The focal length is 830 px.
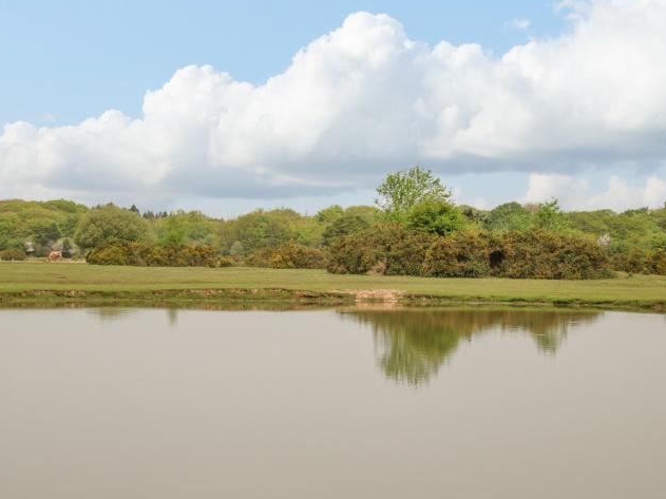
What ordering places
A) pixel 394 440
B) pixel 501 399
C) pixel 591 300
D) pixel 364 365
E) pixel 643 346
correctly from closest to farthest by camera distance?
pixel 394 440 < pixel 501 399 < pixel 364 365 < pixel 643 346 < pixel 591 300

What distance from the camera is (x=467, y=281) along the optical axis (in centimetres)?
5118

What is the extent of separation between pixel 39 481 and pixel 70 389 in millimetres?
5363

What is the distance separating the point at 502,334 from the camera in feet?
83.5

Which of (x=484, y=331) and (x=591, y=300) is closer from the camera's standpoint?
(x=484, y=331)

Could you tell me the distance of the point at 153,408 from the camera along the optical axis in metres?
13.8

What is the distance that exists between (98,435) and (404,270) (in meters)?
46.4

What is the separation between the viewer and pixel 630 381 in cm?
1711

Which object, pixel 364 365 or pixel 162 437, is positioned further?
pixel 364 365

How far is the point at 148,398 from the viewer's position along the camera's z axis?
1461 cm

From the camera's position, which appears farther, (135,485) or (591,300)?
(591,300)

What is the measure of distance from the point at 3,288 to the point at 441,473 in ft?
106

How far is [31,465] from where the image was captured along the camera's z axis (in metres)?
10.7

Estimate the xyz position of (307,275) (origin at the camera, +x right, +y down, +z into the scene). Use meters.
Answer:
(-1.67, 1.75, 54.57)

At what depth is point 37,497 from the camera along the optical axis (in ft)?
31.4

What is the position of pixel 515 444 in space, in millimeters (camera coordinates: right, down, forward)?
(2634, 2817, 11948)

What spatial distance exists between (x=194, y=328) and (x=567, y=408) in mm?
14134

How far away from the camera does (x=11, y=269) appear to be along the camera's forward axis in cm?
5192

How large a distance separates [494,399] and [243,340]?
9537mm

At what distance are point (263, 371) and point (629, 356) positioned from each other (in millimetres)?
9487

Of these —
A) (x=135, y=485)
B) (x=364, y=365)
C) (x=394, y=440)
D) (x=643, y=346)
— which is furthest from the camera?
(x=643, y=346)

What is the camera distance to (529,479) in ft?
34.2

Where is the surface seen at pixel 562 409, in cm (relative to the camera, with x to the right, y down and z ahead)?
(394, 276, 1426)
